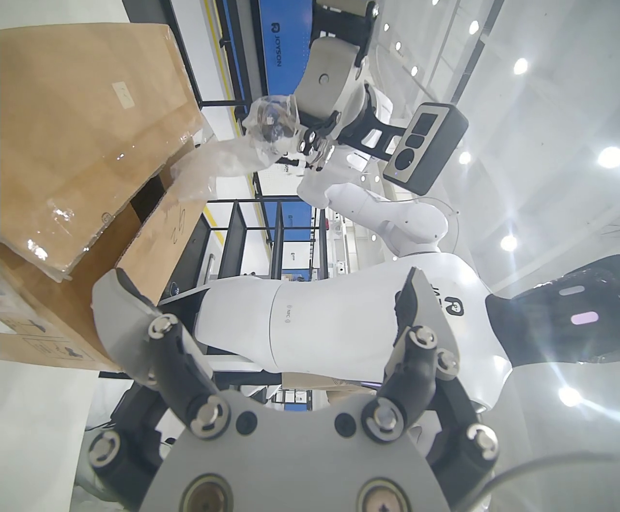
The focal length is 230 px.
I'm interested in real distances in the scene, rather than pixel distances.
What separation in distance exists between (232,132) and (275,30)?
1.145 metres

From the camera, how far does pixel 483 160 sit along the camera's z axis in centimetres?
381.7

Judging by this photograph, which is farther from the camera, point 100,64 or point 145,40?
point 145,40

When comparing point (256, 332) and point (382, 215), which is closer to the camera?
point (256, 332)

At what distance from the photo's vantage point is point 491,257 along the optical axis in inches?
152.06

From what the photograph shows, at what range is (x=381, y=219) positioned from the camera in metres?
0.575

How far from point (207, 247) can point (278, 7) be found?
2.366 metres

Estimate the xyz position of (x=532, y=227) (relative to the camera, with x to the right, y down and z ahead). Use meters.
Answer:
(3.609, -0.499, 3.318)

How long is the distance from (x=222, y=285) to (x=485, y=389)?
0.574 meters

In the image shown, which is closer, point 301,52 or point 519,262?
point 301,52

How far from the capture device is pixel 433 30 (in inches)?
153.81

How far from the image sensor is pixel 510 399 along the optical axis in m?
3.067

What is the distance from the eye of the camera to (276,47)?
231.3 cm

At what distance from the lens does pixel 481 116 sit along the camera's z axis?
3.679 m

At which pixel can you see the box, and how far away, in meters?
[86, 120], 0.152 meters

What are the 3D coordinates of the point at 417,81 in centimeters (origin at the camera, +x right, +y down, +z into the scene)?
(246.4, -363.4, 448.3)

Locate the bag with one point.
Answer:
[227, 160]

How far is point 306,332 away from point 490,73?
5279 mm

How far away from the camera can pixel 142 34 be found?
207mm
